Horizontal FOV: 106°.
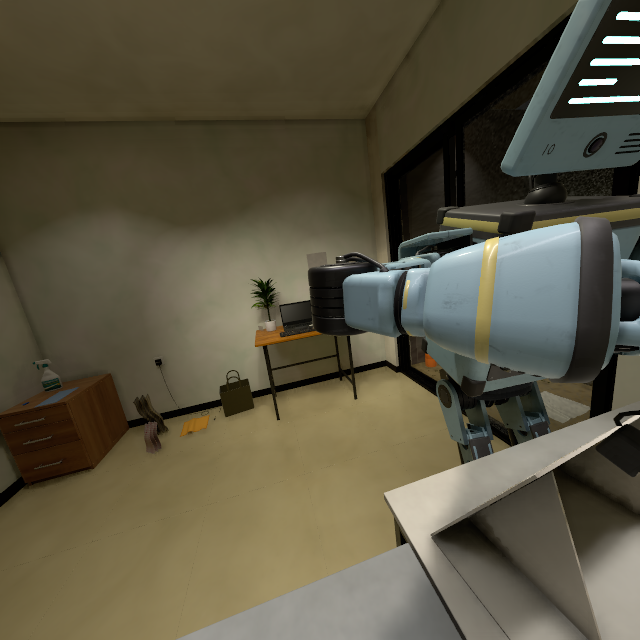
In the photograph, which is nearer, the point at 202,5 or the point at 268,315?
the point at 202,5

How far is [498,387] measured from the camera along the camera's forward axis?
645 millimetres

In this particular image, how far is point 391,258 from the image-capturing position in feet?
8.172

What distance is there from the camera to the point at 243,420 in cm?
225.0

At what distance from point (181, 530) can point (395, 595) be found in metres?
1.476

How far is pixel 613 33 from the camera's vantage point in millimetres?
331

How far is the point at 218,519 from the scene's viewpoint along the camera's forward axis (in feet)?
4.380

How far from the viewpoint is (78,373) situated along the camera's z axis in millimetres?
2220

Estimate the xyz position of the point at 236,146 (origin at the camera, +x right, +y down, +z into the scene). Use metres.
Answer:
(-0.772, -1.604, 2.216)

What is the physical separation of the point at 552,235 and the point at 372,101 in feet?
9.294

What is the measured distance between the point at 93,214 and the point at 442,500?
2974 millimetres

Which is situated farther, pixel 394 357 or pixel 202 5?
pixel 394 357

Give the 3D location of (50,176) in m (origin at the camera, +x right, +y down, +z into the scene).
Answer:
(-2.188, -1.165, 1.946)

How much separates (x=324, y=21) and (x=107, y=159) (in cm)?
195.1

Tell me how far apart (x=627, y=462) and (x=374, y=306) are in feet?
0.708

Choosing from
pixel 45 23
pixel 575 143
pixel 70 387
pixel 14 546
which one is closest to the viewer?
pixel 575 143

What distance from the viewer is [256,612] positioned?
0.362m

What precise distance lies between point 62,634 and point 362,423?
1.755 meters

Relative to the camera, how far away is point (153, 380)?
2.381 meters

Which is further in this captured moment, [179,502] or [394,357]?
[394,357]

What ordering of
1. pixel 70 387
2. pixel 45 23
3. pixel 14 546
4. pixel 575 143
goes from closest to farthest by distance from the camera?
pixel 575 143, pixel 45 23, pixel 14 546, pixel 70 387

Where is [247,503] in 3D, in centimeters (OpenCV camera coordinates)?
(-42.5, 107.6, 140.6)

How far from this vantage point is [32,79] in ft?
5.009
